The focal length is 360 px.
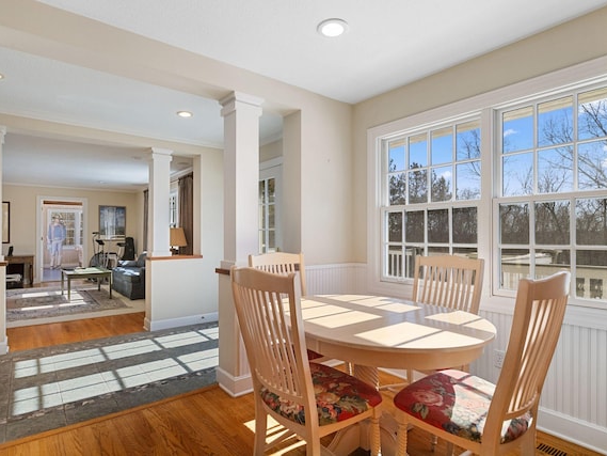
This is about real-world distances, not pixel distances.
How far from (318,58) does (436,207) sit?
4.72 feet

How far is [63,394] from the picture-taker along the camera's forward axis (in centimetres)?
260

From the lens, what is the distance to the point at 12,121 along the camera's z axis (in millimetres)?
3419

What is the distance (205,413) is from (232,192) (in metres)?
1.55

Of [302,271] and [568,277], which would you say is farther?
[302,271]

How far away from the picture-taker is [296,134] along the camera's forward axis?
10.1 feet

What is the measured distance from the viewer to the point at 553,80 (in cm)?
218

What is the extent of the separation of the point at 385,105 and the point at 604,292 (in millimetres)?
2026

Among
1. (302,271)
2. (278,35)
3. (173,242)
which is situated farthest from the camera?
(173,242)

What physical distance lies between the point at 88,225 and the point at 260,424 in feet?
31.2

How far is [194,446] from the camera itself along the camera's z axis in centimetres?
197

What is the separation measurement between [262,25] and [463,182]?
1.77 m

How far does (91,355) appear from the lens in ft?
11.5

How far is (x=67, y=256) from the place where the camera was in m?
9.99

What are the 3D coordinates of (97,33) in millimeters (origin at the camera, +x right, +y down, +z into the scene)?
(-1195, -1125, 2027)

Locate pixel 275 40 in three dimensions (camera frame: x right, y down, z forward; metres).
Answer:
(-0.18, -1.19, 2.26)

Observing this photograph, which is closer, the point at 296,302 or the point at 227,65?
the point at 296,302

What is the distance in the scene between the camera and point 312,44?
2.32 m

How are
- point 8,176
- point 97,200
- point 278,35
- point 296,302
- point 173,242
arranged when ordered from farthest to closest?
point 97,200 > point 8,176 > point 173,242 > point 278,35 > point 296,302

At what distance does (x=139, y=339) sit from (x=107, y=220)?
22.1 ft

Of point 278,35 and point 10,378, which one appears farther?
point 10,378

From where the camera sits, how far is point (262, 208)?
458 centimetres

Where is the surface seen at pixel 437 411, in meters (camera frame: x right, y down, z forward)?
(0.52, 0.71, 1.42)
